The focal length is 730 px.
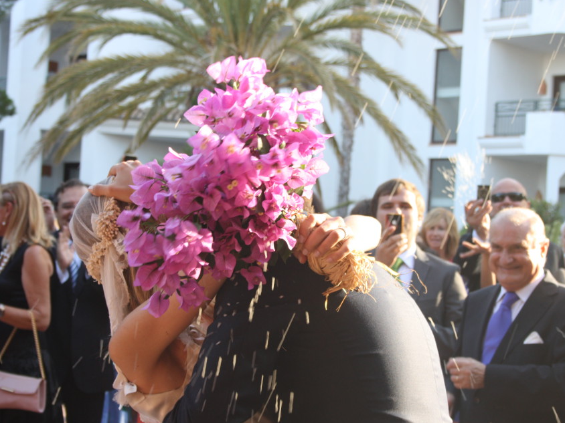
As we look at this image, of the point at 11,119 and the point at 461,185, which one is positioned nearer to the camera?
the point at 461,185

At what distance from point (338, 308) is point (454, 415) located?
9.93ft

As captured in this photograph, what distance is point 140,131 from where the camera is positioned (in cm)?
1189

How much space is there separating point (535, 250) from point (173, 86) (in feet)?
27.2

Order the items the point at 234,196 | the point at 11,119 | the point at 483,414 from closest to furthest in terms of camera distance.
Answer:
the point at 234,196 → the point at 483,414 → the point at 11,119

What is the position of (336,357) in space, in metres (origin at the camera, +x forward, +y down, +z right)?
(2.19, 0.44, 0.16)

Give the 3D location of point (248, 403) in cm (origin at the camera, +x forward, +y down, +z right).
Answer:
(219, 57, -10)

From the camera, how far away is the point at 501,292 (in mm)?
4608

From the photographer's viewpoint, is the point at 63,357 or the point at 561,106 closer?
the point at 63,357

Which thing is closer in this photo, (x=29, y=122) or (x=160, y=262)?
(x=160, y=262)

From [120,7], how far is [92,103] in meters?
1.58

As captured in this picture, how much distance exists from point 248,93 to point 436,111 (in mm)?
9978

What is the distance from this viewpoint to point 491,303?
4.59m

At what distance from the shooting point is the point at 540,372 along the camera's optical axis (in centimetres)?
405

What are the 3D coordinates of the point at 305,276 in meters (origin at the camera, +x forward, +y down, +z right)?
(2.26, 0.20, 0.07)

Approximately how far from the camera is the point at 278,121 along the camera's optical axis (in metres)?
2.07

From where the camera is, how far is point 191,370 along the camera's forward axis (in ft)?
9.02

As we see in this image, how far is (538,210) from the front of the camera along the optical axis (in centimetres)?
1774

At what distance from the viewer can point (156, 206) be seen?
208cm

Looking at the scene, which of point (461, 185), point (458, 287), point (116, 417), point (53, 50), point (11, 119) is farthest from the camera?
point (11, 119)

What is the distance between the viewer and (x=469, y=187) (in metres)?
18.0

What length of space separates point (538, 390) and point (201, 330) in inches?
86.3

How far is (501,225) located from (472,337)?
2.38ft
